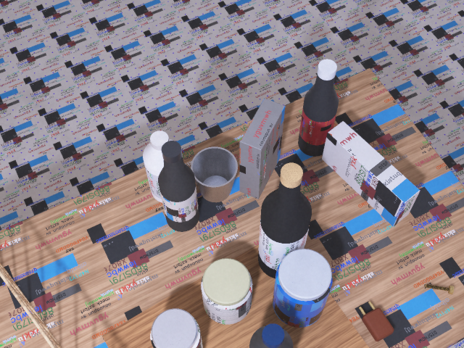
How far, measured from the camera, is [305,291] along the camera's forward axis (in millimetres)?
981

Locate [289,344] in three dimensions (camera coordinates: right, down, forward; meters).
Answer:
(0.081, 0.239, 0.933)

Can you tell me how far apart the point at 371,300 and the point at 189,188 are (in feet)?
1.185

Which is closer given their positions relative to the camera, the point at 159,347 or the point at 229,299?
the point at 159,347

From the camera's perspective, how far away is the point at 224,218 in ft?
3.932

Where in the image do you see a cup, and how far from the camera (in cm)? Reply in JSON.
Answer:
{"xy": [214, 172], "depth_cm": 123.2}

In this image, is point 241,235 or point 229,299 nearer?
point 229,299

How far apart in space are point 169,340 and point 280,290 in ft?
0.593

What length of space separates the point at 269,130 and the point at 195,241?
0.246 meters

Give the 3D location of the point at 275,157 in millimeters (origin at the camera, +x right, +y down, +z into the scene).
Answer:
(78, -30, 1209)

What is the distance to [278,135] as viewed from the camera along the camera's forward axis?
1.154 metres

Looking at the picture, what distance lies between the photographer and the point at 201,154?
3.863 ft

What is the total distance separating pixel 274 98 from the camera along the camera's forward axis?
2.379m

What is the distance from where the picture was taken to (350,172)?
3.927 feet

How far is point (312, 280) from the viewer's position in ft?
3.246

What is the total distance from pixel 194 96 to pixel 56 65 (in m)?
0.536

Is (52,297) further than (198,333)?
Yes

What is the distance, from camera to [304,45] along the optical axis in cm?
249.9
